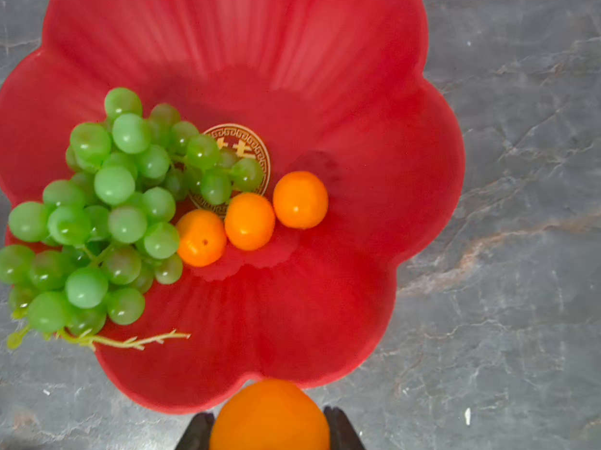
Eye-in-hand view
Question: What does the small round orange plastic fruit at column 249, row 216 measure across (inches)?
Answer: 1.1

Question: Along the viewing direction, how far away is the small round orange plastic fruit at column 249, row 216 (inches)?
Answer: 7.3

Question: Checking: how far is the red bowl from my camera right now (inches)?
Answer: 8.1

